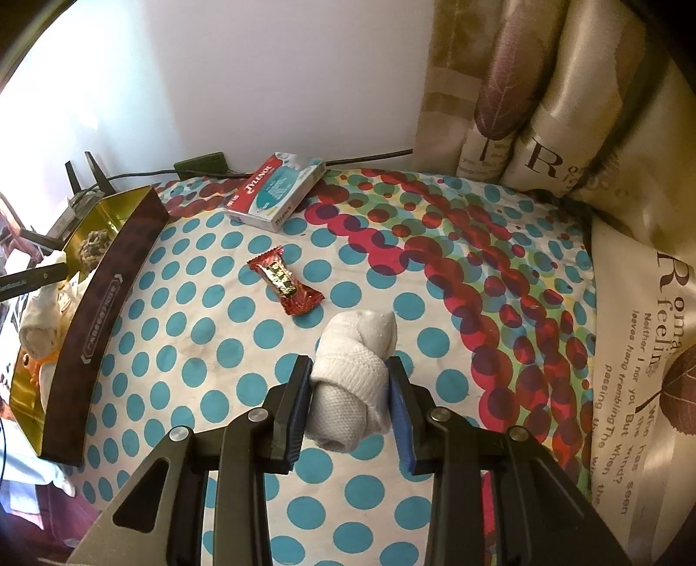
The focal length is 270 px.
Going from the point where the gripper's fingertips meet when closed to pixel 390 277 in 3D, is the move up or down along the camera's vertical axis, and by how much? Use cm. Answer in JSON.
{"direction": "up", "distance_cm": 5.1}

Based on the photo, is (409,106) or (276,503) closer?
(276,503)

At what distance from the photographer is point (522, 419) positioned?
14.3 centimetres

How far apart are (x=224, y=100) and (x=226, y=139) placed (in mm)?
59

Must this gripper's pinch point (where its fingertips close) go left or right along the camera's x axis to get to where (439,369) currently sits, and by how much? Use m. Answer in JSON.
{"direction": "right", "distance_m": 0.062}

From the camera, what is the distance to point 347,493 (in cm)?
13.1

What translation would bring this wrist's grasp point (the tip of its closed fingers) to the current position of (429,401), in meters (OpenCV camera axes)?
(0.028, 0.001, -0.043)

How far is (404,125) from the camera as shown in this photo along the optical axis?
0.840 ft

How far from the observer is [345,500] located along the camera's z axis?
12.9cm

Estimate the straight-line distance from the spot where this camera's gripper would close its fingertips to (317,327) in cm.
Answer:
7.0

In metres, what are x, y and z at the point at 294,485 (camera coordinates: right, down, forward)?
(-0.033, 0.119, 0.135)

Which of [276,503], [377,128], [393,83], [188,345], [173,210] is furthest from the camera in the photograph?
[173,210]

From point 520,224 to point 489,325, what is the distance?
148 mm

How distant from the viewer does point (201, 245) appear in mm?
250

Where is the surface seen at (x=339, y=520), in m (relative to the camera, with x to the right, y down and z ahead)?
(-0.005, 0.138, 0.121)

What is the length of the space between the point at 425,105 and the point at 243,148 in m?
0.24

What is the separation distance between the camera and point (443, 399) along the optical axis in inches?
6.28

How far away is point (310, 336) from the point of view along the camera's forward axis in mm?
190

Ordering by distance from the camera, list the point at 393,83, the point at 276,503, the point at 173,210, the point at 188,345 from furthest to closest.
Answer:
the point at 173,210
the point at 393,83
the point at 188,345
the point at 276,503

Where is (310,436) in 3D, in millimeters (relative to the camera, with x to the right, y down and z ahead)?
(-15, 57, 98)

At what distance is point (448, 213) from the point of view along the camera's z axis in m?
0.25

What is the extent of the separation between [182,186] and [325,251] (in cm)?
27.1

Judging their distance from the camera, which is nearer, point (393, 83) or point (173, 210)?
point (393, 83)

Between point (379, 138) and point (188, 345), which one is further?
point (379, 138)

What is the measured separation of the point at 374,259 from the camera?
0.23 m

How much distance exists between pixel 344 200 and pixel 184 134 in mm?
268

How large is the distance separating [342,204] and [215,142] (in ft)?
0.72
